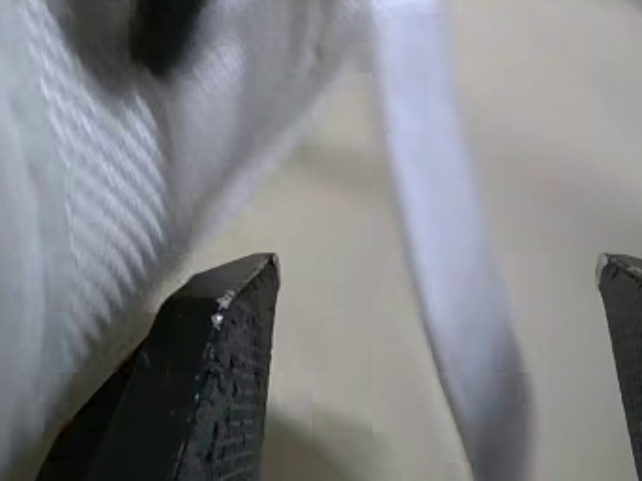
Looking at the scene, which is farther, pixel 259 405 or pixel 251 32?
pixel 259 405

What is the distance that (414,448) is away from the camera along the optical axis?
117 mm

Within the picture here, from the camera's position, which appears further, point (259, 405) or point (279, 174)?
point (279, 174)

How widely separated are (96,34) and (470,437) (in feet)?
0.252

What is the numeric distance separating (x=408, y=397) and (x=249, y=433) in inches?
1.54

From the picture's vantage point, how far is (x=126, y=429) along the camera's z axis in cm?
6.4

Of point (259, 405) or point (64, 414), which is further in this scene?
point (259, 405)

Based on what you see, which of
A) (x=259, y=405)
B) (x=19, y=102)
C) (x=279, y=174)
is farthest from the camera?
(x=279, y=174)

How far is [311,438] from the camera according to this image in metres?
0.110

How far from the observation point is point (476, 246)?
0.292ft

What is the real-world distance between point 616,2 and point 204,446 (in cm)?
23.4

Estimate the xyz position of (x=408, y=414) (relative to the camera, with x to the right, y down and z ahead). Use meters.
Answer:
(0.014, 0.028, 0.120)

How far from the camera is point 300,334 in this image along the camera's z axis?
0.385ft

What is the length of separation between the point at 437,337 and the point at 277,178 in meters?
0.049

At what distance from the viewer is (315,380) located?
115mm

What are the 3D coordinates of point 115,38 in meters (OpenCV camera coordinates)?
(-0.018, -0.018, 0.065)

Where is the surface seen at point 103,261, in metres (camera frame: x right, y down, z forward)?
(-0.019, 0.002, 0.068)

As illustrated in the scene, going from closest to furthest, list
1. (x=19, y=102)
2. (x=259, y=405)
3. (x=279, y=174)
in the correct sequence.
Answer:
(x=19, y=102)
(x=259, y=405)
(x=279, y=174)

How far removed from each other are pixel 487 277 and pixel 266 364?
3.5 centimetres

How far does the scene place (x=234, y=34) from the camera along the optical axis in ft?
0.238

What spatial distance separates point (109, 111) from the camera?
66 mm

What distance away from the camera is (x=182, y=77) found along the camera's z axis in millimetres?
69

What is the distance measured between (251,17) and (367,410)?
0.218 ft
